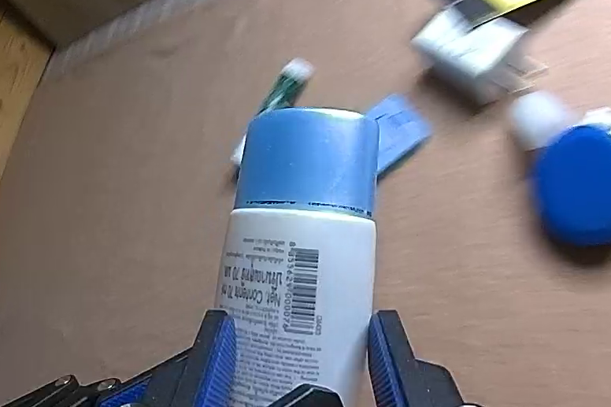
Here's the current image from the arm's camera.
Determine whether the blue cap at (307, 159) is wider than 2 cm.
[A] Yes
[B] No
A
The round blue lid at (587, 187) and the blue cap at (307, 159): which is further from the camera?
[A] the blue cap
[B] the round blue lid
B
